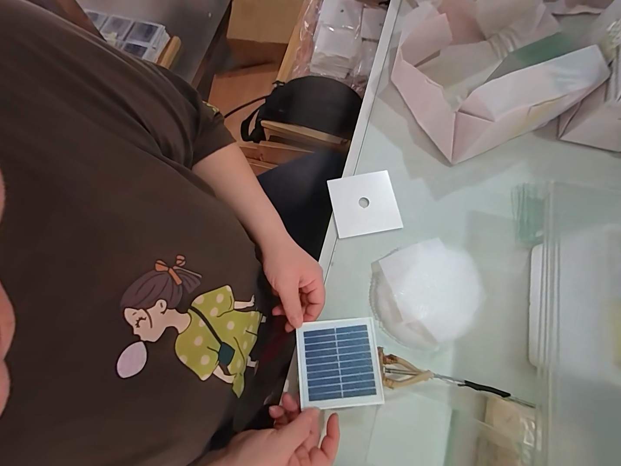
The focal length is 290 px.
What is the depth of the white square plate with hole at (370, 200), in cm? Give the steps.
Endpoints: (332, 210), (395, 198)
Physical size: about 9.9 cm
Size in pixels = sqrt((395 - 332)^2 + (210 - 198)^2) = 64 px
Distance from the camera = focal length * physical size / size in pixels = 290 * 9.9 / 64 = 44.9 cm
